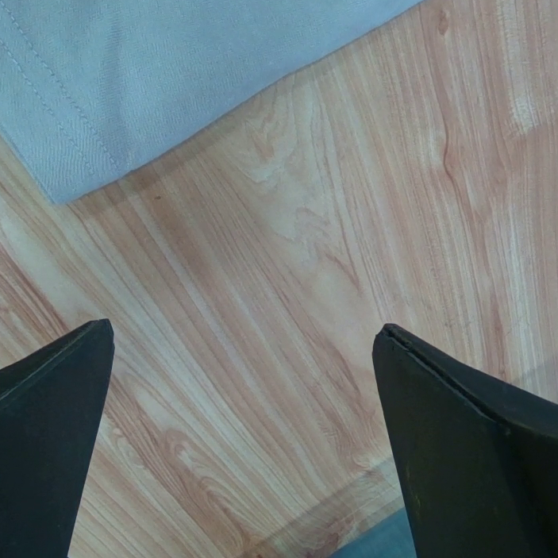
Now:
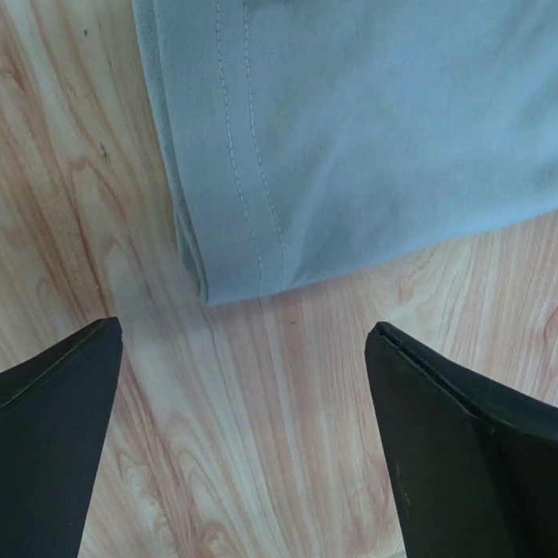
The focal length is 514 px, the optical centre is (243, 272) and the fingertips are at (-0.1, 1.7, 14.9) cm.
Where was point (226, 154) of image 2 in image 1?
[6, 57]
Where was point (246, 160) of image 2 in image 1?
[24, 56]
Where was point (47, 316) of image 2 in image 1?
out of view
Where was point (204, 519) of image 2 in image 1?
[160, 427]
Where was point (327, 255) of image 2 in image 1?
[147, 130]
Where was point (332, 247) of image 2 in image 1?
[147, 121]
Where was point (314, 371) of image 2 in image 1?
[204, 246]
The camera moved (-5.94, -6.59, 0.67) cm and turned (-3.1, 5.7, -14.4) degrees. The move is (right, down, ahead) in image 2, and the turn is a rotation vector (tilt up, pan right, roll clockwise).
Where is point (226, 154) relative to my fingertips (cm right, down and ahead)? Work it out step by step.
In image 1: (6, 57)
Lens distortion: small
Without the rotation = (6, 57) rotated by (3.1, -5.7, 14.4) degrees = (4, -51)
Disparity in x = 4 - 226 = -222 px
Pixels from centre = 4 - 243 = -239 px
Depth = (focal length * move right - pixels from centre * move ahead) / disparity = (514 * (-5.94) - (-239) * 0.67) / (-222) = (-3053.16 - (-160.13)) / (-222) = -2893.03 / (-222) = 13.0 cm
Right of the camera = (x - centre x) * depth / focal length = (226 - 243) * 13.0 / 514 = -0.4 cm
Down from the camera = (y - centre y) * depth / focal length = (154 - 272) * 13.0 / 514 = -3.0 cm
Offset = (right, down, depth) - fingertips = (-0.4, -3.0, 13.0) - (-0.1, 1.7, 14.9) = (-0.3, -4.7, -1.9) cm
Is that point where the fingertips would close? no
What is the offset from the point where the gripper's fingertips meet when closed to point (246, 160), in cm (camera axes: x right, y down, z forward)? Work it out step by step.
In image 1: (24, 56)
Lens distortion: small
Without the rotation = (24, 56) rotated by (3.1, -5.7, 14.4) degrees = (24, -46)
Disparity in x = 24 - 246 = -222 px
Pixels from centre = 24 - 243 = -219 px
Depth = (focal length * move right - pixels from centre * move ahead) / disparity = (514 * (-5.94) - (-219) * 0.67) / (-222) = (-3053.16 - (-146.73)) / (-222) = -2906.43 / (-222) = 13.1 cm
Right of the camera = (x - centre x) * depth / focal length = (246 - 243) * 13.1 / 514 = 0.1 cm
Down from the camera = (y - centre y) * depth / focal length = (160 - 272) * 13.1 / 514 = -2.9 cm
Offset = (right, down, depth) - fingertips = (0.1, -2.9, 13.1) - (-0.1, 1.7, 14.9) = (0.2, -4.6, -1.8) cm
Is that point where the fingertips would close? no
